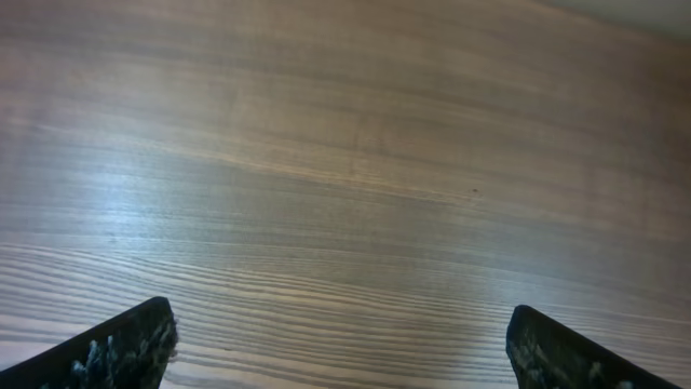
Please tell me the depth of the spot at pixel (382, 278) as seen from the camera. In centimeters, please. I'd say 43.4 centimeters.
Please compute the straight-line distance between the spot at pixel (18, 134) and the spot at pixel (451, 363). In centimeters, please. The distance is about 56.5 centimeters.
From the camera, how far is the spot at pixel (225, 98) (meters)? Estimated at 0.442 meters.
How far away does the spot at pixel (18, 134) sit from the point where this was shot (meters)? It's roughly 0.383 meters from the lens.
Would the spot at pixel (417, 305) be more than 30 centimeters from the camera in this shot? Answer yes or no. Yes
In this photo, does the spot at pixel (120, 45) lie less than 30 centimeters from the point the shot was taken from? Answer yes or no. No
